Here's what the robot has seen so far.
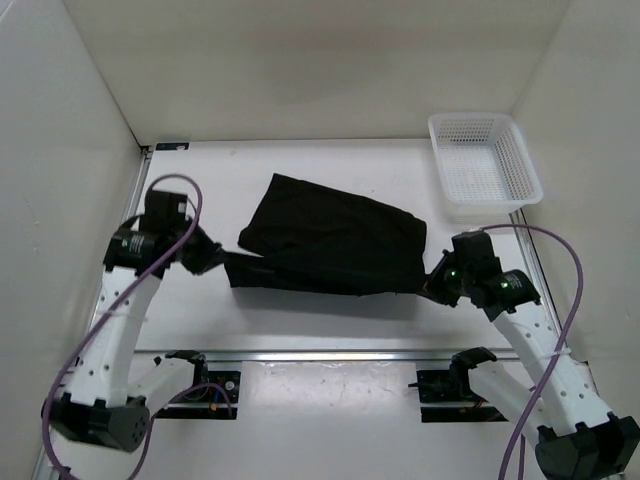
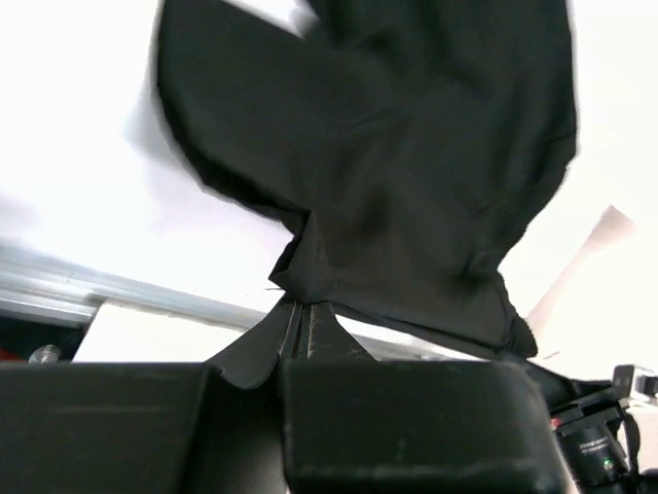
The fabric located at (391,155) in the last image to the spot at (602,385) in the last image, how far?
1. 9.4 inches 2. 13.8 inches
2.
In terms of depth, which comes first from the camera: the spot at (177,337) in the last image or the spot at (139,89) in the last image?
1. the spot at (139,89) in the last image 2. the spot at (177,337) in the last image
1.
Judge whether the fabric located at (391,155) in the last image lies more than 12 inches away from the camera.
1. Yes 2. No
1.
